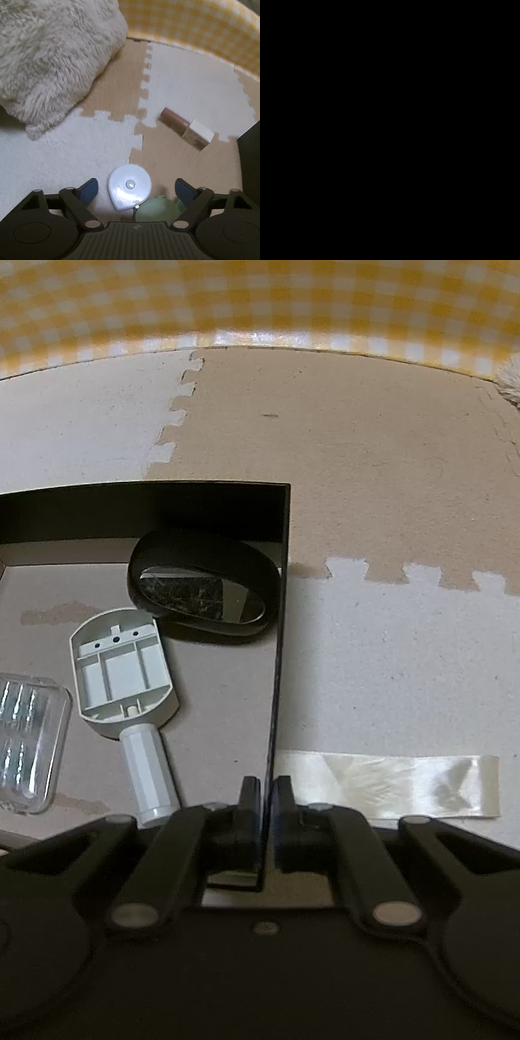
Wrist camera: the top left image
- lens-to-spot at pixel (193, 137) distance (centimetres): 20.6
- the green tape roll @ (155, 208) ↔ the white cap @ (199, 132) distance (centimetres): 12.1
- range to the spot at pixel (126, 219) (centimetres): 15.8
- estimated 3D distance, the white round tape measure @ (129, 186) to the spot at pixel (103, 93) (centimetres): 16.6
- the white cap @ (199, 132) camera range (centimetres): 19.6
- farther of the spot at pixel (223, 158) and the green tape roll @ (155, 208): spot at pixel (223, 158)
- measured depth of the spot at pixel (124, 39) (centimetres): 27.6
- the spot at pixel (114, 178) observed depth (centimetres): 17.1
